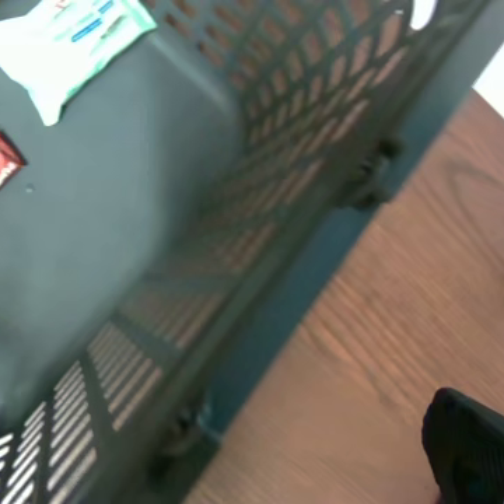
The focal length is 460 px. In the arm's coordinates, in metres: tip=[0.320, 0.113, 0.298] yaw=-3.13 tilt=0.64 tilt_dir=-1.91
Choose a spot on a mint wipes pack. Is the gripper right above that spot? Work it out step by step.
Mint wipes pack: pixel (77, 32)
Going straight down, the gripper lands at: (170, 388)
Error right in the image ≈ -0.038 m
Error up in the image ≈ 0.226 m
Image right, in the arm's axes = (cos(yaw), sin(yaw)) = (cos(-3.13), sin(-3.13)) = (-1.000, -0.012)
Image up, in the arm's axes = (-sin(yaw), cos(yaw)) = (0.012, -1.000)
Move = error right × image right + error up × image up = -0.038 × (-1.000, -0.012) + 0.226 × (0.012, -1.000) = (0.041, -0.226) m
Goal = tip + move = (0.320, 0.113) + (0.041, -0.226) = (0.361, -0.113) m
Distance to move = √(0.041² + (-0.226)²) = 0.230 m
Lined up (within 0.02 m)? 0.230 ≥ 0.02, so no
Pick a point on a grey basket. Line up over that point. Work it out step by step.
Grey basket: pixel (326, 67)
Going straight down, the gripper lands at: (170, 388)
Error right in the image ≈ 0.113 m
Error up in the image ≈ 0.171 m
Image right, in the arm's axes = (cos(yaw), sin(yaw)) = (cos(-3.13), sin(-3.13)) = (-1.000, -0.012)
Image up, in the arm's axes = (-sin(yaw), cos(yaw)) = (0.012, -1.000)
Move = error right × image right + error up × image up = 0.113 × (-1.000, -0.012) + 0.171 × (0.012, -1.000) = (-0.111, -0.172) m
Goal = tip + move = (0.320, 0.113) + (-0.111, -0.172) = (0.209, -0.059) m
Distance to move = √((-0.111)² + (-0.172)²) = 0.205 m
Lined up before moving (within 0.02 m)? 0.205 ≥ 0.02, so no
